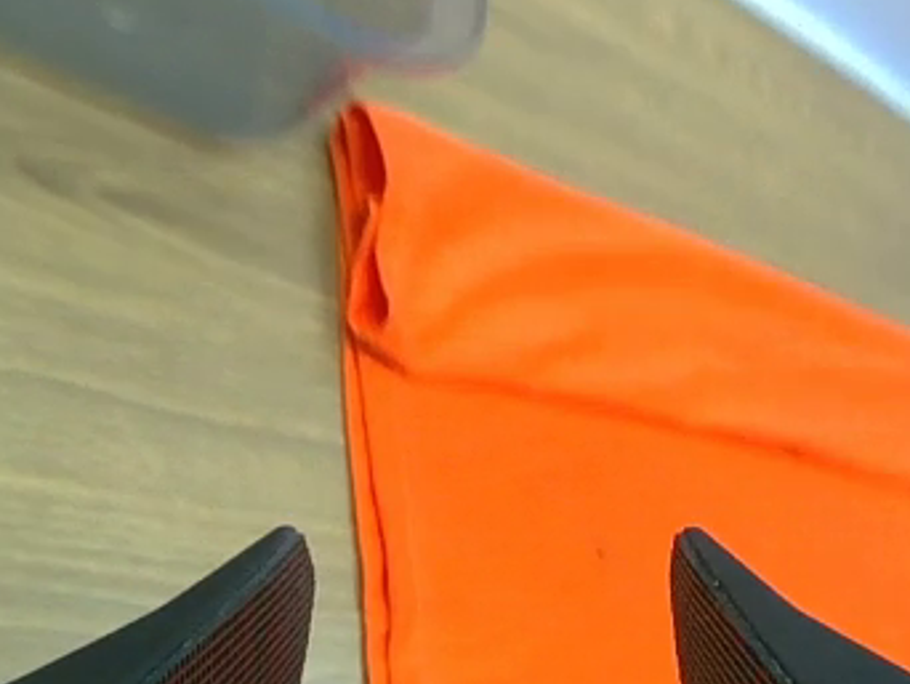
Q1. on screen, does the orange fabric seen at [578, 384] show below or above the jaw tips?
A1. Above

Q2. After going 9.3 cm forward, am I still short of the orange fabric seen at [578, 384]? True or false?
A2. True

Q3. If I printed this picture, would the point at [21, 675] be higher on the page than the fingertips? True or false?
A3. False

